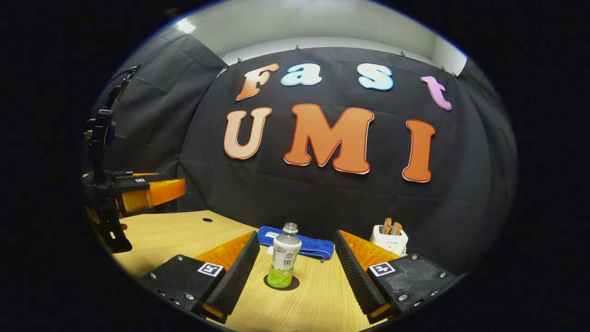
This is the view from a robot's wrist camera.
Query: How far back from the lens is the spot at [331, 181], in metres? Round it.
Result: It's roughly 0.54 metres from the lens.
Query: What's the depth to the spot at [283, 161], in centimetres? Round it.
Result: I'd estimate 61 centimetres.
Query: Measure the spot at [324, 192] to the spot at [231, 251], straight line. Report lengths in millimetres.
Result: Just about 481 millimetres.
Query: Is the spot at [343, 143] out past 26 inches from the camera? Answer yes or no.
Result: no
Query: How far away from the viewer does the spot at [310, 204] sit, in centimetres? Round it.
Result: It's about 56 centimetres away.
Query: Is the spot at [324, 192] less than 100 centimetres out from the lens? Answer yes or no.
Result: yes
